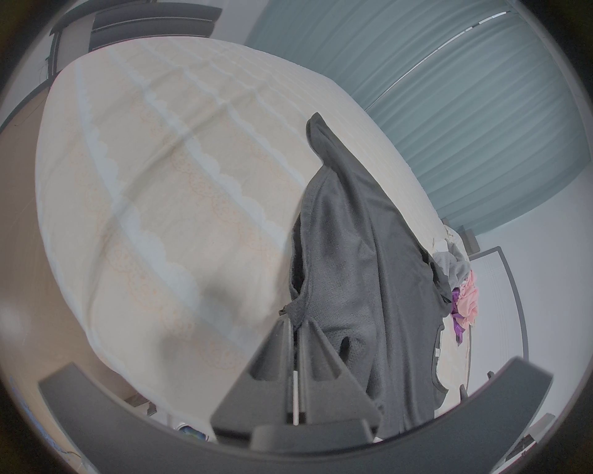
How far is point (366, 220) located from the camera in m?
0.175

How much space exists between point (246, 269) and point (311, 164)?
16.0 cm

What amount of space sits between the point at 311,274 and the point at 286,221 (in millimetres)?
53

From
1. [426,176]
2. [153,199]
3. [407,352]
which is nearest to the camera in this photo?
[153,199]

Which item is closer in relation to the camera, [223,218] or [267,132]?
[223,218]

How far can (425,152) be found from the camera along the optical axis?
106.4cm

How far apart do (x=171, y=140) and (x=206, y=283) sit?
0.412ft

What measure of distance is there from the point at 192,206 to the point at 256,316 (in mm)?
88

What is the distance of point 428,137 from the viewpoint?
0.976 m

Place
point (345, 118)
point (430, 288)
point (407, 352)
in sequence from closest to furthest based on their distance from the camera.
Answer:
1. point (407, 352)
2. point (430, 288)
3. point (345, 118)

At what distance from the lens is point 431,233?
0.532m

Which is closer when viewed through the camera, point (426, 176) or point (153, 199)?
point (153, 199)

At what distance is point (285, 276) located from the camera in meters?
0.122

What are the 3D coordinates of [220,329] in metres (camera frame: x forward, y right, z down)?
(0.084, -0.046, 0.057)

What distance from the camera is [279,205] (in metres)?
0.144

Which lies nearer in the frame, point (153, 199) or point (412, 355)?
point (153, 199)

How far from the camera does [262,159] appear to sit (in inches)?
6.09

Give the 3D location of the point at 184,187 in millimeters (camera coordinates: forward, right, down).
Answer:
(101, -82, -37)

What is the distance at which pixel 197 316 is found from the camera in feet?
0.264

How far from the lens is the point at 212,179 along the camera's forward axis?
0.116 m

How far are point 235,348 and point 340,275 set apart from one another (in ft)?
0.315

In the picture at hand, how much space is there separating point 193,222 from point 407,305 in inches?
11.96

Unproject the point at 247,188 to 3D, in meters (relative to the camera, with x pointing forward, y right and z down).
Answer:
(0.132, -0.042, -0.042)
